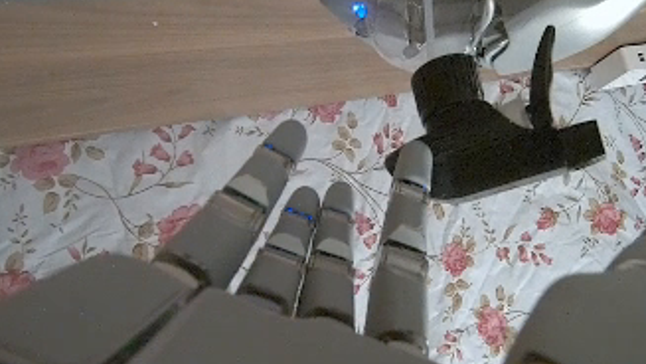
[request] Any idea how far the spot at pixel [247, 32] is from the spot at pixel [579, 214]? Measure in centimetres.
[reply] 62.1 centimeters
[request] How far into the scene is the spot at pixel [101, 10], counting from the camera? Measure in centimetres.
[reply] 39.7 centimeters
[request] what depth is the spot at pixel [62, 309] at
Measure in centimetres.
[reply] 6.4 centimeters
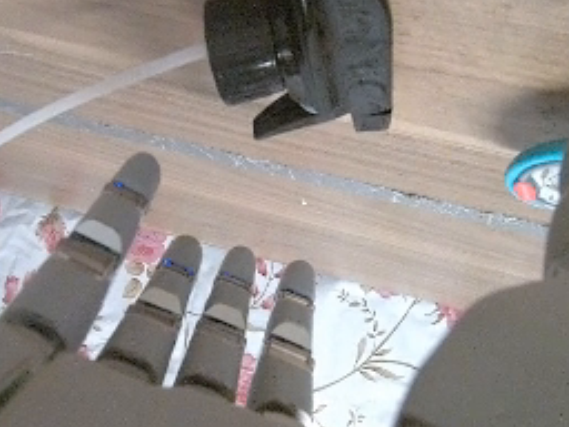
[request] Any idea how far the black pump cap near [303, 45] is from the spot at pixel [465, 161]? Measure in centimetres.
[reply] 12.6 centimeters
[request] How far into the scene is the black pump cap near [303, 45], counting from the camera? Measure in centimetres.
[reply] 16.1 centimeters
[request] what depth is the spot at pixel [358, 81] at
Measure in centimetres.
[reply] 17.8 centimeters
